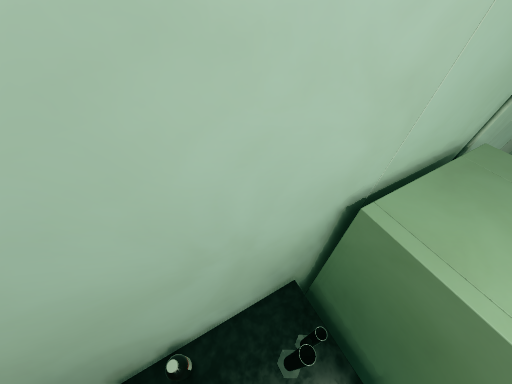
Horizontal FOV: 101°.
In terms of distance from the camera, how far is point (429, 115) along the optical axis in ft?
1.974

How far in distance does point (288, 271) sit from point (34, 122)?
3.169ft

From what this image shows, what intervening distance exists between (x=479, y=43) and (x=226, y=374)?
1310 millimetres

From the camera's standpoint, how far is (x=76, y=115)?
0.665ft

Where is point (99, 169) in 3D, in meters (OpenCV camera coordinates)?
(-0.184, -0.027, 0.247)

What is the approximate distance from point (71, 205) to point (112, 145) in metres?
0.098

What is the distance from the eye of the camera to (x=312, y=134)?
1.307 ft

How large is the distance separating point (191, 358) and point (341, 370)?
633 mm

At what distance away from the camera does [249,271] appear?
0.723 metres

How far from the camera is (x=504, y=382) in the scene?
46.8cm

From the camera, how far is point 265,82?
0.913 feet

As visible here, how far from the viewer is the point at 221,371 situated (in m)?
0.864

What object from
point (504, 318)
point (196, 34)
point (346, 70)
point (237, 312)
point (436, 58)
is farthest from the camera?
point (237, 312)

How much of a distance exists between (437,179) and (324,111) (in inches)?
26.71

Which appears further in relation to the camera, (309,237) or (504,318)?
(309,237)

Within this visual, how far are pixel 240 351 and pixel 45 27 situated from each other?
111.4 cm

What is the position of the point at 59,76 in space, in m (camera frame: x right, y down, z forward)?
(-0.168, -0.099, 0.179)

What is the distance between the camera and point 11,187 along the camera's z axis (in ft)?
0.708

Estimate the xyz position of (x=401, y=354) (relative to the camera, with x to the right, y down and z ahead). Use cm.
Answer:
(50.4, 56.3, 72.6)

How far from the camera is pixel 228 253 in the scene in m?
0.555

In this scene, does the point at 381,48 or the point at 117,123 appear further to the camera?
the point at 381,48

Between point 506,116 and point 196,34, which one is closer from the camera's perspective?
point 196,34

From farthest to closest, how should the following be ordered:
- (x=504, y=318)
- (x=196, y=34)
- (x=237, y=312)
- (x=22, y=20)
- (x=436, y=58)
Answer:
(x=237, y=312) → (x=504, y=318) → (x=436, y=58) → (x=196, y=34) → (x=22, y=20)
